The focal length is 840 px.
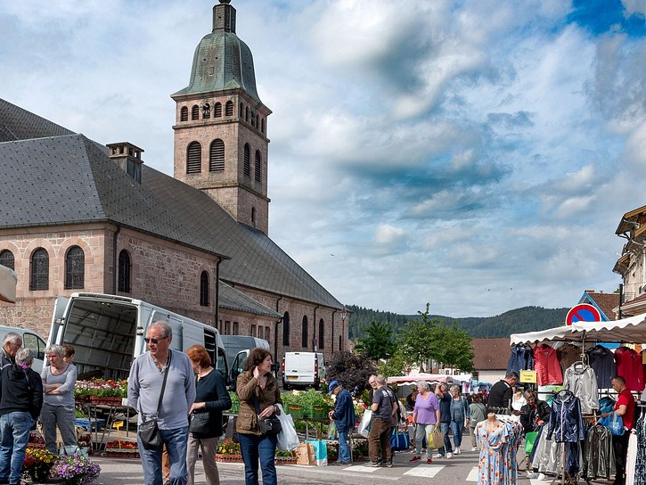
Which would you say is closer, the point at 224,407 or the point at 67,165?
the point at 224,407

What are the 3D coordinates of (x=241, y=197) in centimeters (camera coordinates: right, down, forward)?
(-659, -364, 6821)

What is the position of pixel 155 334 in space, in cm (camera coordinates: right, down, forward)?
(-142, 78, 705)

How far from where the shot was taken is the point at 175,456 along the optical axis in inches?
281

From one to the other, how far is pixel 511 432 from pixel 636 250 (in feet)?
106

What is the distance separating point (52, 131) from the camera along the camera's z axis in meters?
50.3

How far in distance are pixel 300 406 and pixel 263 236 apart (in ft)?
164

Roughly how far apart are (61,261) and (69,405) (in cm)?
2246

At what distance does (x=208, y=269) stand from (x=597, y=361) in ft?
96.1

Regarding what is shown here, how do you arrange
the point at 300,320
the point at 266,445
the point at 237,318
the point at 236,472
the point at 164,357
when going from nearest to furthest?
the point at 164,357
the point at 266,445
the point at 236,472
the point at 237,318
the point at 300,320

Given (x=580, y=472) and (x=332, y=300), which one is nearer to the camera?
(x=580, y=472)

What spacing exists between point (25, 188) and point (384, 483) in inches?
1005

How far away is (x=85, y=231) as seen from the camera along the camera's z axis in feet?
105

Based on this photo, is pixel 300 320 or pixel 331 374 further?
pixel 300 320

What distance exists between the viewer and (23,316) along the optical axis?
1282 inches

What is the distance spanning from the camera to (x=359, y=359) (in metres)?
32.6

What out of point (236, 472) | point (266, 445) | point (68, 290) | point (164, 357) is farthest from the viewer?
point (68, 290)

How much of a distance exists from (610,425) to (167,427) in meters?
7.77

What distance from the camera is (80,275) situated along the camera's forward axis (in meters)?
32.0

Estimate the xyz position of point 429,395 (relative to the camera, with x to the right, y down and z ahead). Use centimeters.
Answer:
(213, 307, 1708)

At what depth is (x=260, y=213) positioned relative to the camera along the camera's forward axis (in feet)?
235

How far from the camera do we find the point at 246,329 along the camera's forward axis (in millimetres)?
49910

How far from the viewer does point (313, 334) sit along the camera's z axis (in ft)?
217
